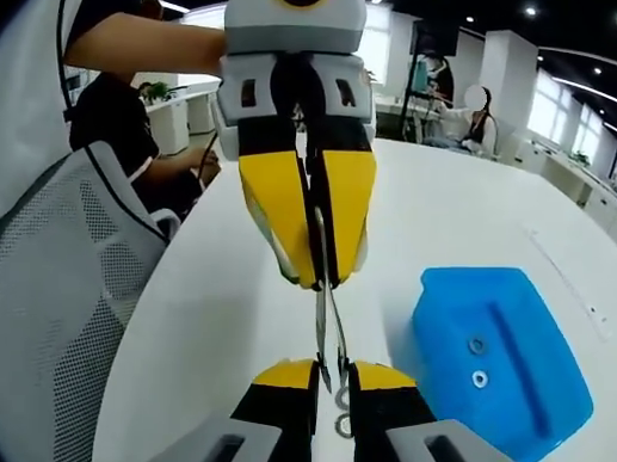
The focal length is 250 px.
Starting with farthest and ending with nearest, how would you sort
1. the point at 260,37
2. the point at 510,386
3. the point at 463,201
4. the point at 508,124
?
the point at 508,124
the point at 463,201
the point at 510,386
the point at 260,37

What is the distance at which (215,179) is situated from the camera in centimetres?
43.8

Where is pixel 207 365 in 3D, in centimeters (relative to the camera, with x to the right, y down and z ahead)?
(-8.1, 10.1, 16.4)

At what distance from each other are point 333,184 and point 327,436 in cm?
15.3

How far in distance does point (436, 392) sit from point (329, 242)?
0.151 metres

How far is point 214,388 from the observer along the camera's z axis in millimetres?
149

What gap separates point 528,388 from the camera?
4.85 inches

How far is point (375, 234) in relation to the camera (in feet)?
1.021

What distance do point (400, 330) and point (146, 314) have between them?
23.6 centimetres

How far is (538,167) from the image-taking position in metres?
1.927

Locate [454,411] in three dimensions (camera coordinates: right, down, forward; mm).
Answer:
(90, 115, 110)

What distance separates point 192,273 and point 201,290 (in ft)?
0.093

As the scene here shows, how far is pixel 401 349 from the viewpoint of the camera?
180mm

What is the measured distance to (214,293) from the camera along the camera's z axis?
0.225m

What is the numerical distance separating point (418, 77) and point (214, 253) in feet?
6.342

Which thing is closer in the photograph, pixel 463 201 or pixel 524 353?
pixel 524 353

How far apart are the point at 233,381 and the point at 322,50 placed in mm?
225

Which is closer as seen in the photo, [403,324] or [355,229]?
[355,229]

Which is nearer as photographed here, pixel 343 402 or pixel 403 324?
pixel 343 402

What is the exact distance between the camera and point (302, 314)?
0.687 ft

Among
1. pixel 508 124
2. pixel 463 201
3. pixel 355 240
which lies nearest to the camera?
pixel 355 240

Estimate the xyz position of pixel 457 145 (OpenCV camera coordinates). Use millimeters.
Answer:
(1287, -789, 1858)

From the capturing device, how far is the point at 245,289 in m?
0.231
